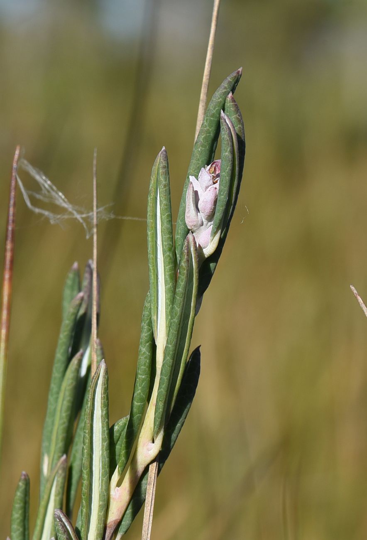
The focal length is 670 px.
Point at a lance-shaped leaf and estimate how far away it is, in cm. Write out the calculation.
Position in the image: (177, 331)
Edges: (155, 435), (192, 234)
Size in pixels = √((192 - 155)² + (435 - 234)²) = 204 px
Physical size ≈ 2.6 cm
Depth = focal length · physical size / size in pixels = 670 · 2.6 / 204 = 8.5 cm
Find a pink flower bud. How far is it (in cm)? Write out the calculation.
Position in the image: (202, 204)
Edges: (202, 256), (213, 161)
Size in pixels = √((213 - 202)² + (256 - 161)²) = 96 px
Physical size ≈ 1.3 cm
Depth = focal length · physical size / size in pixels = 670 · 1.3 / 96 = 9.1 cm
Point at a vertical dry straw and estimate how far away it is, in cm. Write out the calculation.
Position in the image: (94, 273)
Edges: (92, 374), (95, 148)
Size in pixels = √((95 - 92)² + (374 - 148)²) = 226 px
Physical size ≈ 3.4 cm
Depth = focal length · physical size / size in pixels = 670 · 3.4 / 226 = 10.1 cm
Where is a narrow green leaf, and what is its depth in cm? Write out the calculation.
Position in the image: (57, 383)
Edges: (39, 497), (80, 293)
Size in pixels = √((80 - 39)² + (497 - 293)²) = 208 px
Physical size ≈ 3.4 cm
Depth = focal length · physical size / size in pixels = 670 · 3.4 / 208 = 11.0 cm
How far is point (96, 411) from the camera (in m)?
0.088
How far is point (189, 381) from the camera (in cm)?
9.4
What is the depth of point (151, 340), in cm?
9.2
